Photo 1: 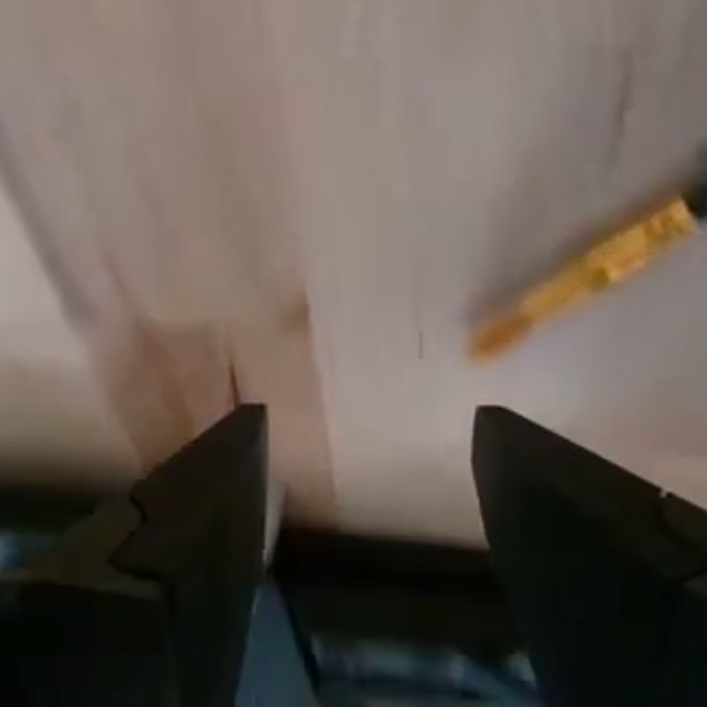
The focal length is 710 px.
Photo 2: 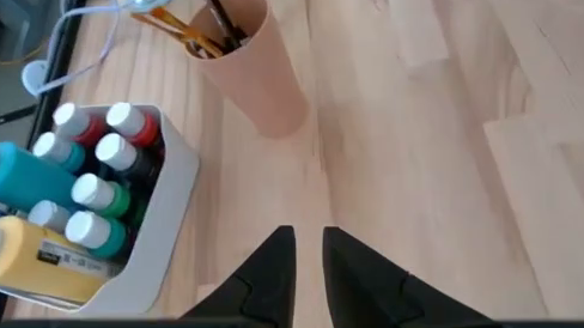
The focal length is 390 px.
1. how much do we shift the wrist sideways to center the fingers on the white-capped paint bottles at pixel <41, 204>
Left: 21.4 cm
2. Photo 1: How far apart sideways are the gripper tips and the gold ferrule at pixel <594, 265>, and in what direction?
Right: 3.2 cm
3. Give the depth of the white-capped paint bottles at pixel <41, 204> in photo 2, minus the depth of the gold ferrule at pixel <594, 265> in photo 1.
23.0 cm
